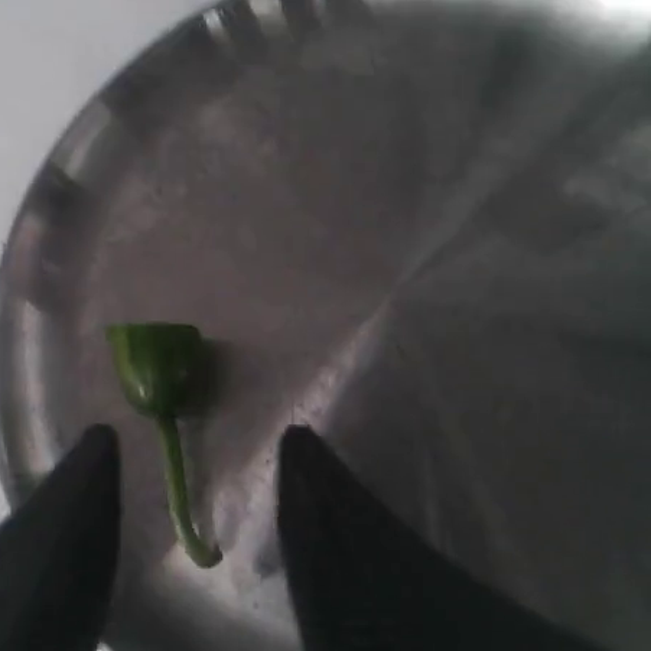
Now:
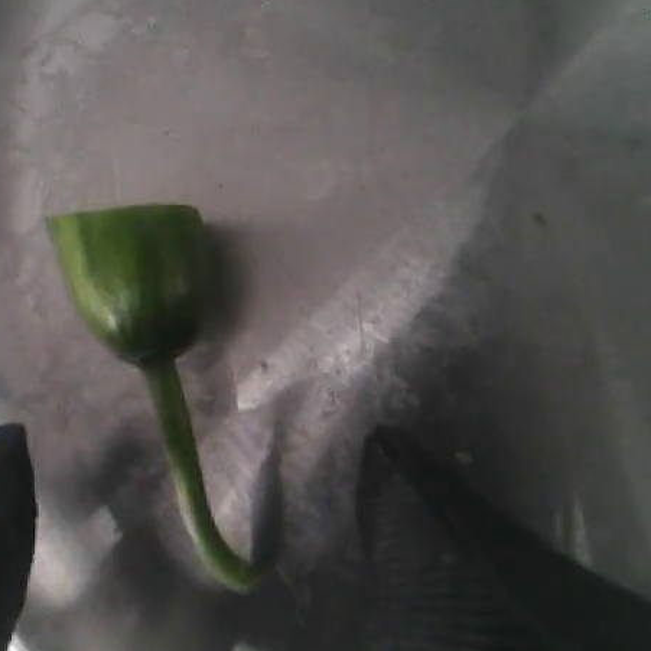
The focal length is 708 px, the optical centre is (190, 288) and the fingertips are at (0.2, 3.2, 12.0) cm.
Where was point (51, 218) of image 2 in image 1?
[109, 326]
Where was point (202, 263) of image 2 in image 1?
[197, 361]
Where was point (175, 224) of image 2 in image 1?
[183, 335]
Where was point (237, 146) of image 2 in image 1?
[225, 294]
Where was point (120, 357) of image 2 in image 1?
[142, 413]
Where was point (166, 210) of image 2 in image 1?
[179, 327]
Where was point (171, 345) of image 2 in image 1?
[176, 407]
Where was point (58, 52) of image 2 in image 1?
[119, 229]
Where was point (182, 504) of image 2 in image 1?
[172, 509]
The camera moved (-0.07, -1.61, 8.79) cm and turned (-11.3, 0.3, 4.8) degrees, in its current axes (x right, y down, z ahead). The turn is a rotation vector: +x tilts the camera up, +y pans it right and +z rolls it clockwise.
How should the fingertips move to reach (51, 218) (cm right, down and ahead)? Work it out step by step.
In image 1: (109, 326)
Lens distortion: small
With the camera's turn undone = (109, 326) rotated by (11.3, -0.3, -4.8) degrees = (102, 193)
Disparity in x = 102 - 51 = 51 px
Pixels from centre = 102 - 190 = -88 px
Depth = (focal length × move right - pixels from centre × move ahead) / disparity = (708 × (-0.07) - (-88) × 8.79) / 51 = (-49.56 - (-773.52)) / 51 = 723.96 / 51 = 14.2 cm
Right of the camera = (x - centre x) × depth / focal length = (51 - 190) × 14.2 / 708 = -2.8 cm
Down from the camera = (y - centre y) × depth / focal length = (218 - 288) × 14.2 / 708 = -1.4 cm
From the fingertips = (right, down, depth) - fingertips = (-2.8, -1.4, 14.2) - (0.2, 3.2, 12.0) = (-3.0, -4.6, 2.2) cm
Would the fingertips close on that exact spot? no
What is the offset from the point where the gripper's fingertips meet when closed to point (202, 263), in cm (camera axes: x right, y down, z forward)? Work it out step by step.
In image 1: (197, 361)
Lens distortion: small
With the camera's turn undone = (197, 361) rotated by (11.3, -0.3, -4.8) degrees = (193, 220)
Disparity in y = 220 - 263 = -43 px
Pixels from centre = 220 - 288 = -68 px
Depth = (focal length × move down - pixels from centre × move ahead) / disparity = (708 × (-1.61) - (-68) × 8.79) / (-43) = (-1139.88 - (-597.72)) / (-43) = -542.16 / (-43) = 12.6 cm
Right of the camera = (x - centre x) × depth / focal length = (202 - 190) × 12.6 / 708 = 0.2 cm
Down from the camera = (y - centre y) × depth / focal length = (263 - 288) × 12.6 / 708 = -0.4 cm
From the fingertips = (right, down, depth) - fingertips = (0.2, -0.4, 12.6) - (0.2, 3.2, 12.0) = (0.0, -3.6, 0.6) cm
Would the fingertips close on that exact spot? no
